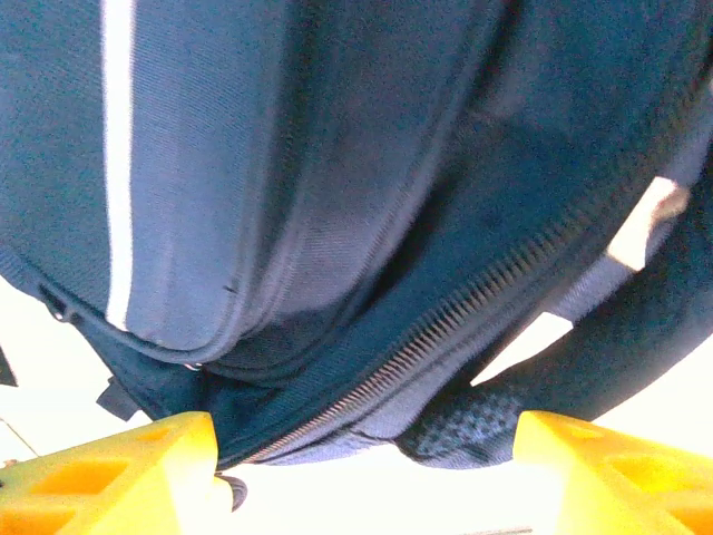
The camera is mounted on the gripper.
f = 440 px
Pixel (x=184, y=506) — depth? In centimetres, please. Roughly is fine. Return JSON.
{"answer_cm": 8}
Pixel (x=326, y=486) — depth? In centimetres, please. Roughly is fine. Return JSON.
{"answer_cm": 26}
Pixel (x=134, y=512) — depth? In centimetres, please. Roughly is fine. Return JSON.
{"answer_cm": 6}
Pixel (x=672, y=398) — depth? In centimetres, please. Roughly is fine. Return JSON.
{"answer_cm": 16}
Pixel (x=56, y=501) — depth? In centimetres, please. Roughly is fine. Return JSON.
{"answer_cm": 6}
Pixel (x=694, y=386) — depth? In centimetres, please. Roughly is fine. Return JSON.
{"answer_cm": 15}
